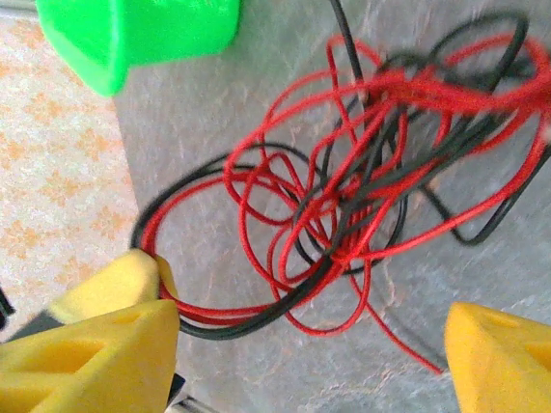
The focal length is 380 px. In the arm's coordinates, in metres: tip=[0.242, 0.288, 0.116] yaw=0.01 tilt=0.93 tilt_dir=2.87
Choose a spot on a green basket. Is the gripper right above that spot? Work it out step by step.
Green basket: at (119, 10)
Going straight down, the gripper lands at: (509, 229)
Gap right in the picture ≈ -0.170 m
Gap up in the picture ≈ 0.098 m
Picture right, in the arm's axes = (cos(yaw), sin(yaw)) = (cos(0.01), sin(0.01)) = (1.000, 0.010)
Picture up, in the arm's axes = (-sin(yaw), cos(yaw)) = (-0.010, 1.000)
Move = gap right · picture right + gap up · picture up = -0.170 · (1.000, 0.010) + 0.098 · (-0.010, 1.000) = (-0.171, 0.096) m
Target = tip + move = (0.242, 0.288) + (-0.171, 0.096) = (0.071, 0.384) m
Distance to move = √((-0.171)² + 0.096²) = 0.196 m
Lined up (within 0.02 m)? 0.196 ≥ 0.02, so no
